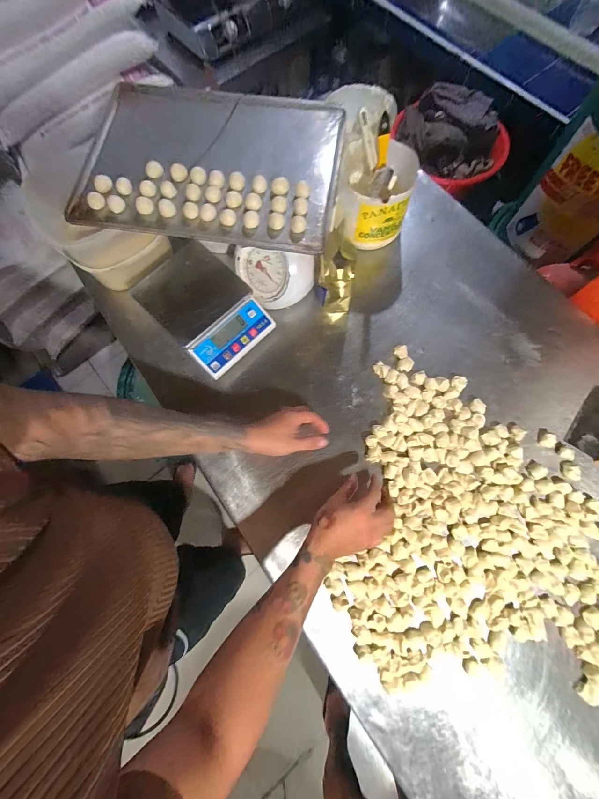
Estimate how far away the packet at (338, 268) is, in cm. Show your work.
Opposite edges: (338, 226), (333, 323)
Physical size ≈ 20.1 cm
Size in pixels = √((338 - 333)² + (323 - 226)²) = 97 px
Focal length ≈ 310 px
Distance from the camera = focal length · physical size / size in pixels = 310 · 20.1 / 97 = 64.2 cm
